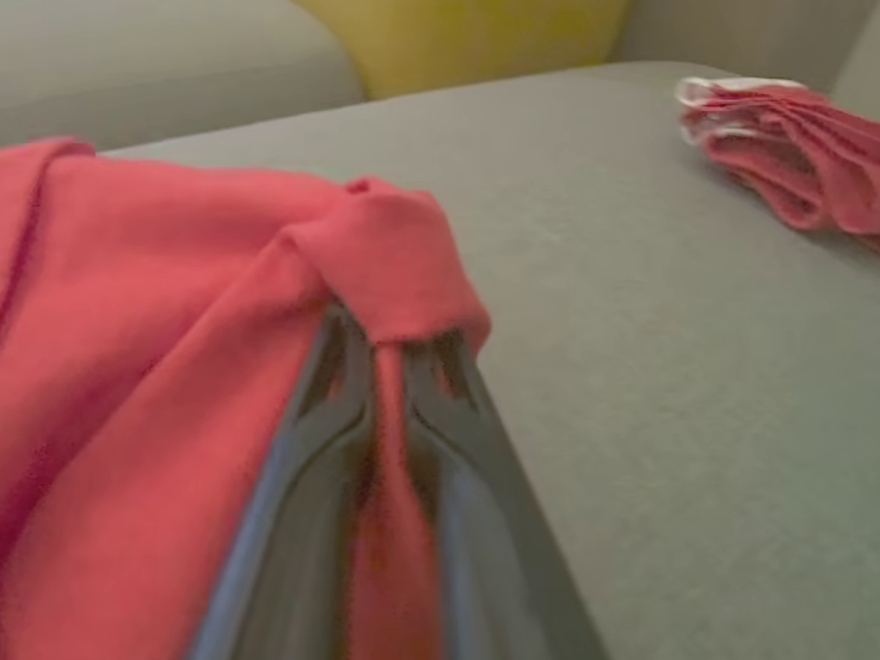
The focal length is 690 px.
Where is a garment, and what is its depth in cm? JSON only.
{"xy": [852, 174], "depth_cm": 35.3}
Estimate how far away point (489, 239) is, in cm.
33.2
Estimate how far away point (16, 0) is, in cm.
56.5
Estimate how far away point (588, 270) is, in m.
0.32
